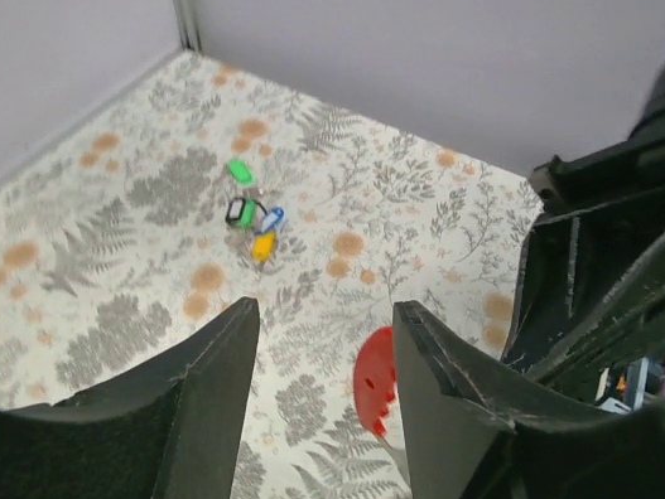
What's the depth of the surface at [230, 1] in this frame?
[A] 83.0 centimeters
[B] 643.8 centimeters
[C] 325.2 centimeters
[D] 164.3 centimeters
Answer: [A]
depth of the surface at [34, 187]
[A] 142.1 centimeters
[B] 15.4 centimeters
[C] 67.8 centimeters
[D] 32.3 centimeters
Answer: [C]
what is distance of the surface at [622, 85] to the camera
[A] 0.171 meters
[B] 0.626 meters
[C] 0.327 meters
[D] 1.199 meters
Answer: [B]
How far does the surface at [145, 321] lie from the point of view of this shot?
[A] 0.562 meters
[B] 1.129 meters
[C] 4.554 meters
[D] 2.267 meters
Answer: [A]
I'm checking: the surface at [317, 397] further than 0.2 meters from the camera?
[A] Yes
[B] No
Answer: [A]
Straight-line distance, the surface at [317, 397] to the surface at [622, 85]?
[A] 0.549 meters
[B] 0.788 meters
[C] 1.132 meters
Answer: [A]
